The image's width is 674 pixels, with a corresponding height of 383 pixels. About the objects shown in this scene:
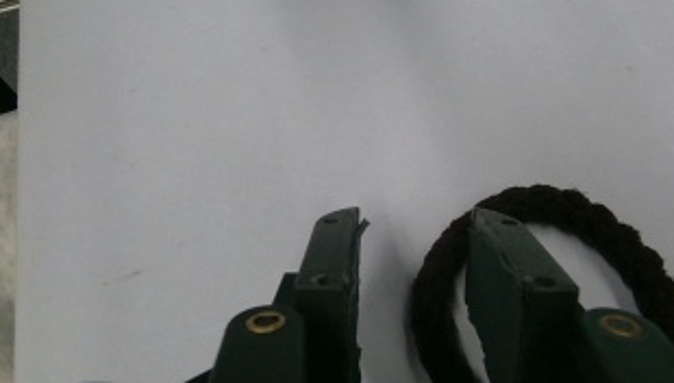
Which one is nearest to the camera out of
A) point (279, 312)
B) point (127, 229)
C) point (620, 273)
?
point (279, 312)

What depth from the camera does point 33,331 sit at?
0.12 m

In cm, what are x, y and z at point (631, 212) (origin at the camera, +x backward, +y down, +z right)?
(-11.1, 0.5, 7.2)

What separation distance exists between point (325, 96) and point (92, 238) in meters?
0.07

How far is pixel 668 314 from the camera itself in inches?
3.81

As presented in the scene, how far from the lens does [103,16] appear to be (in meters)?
0.16

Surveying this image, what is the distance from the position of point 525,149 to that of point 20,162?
14.3 centimetres

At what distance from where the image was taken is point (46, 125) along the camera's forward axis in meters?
0.15

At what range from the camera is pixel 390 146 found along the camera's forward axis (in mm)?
128

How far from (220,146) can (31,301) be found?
6.3 cm

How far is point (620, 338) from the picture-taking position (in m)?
0.06

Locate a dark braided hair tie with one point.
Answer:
(625, 244)

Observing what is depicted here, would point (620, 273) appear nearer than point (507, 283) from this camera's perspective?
No

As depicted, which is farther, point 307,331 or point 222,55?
point 222,55

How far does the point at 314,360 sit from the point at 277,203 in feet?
0.21

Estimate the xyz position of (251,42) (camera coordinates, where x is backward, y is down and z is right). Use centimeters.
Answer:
(-14.9, -4.6, -2.6)

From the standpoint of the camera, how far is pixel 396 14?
0.475 feet

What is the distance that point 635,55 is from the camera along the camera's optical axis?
5.01 inches
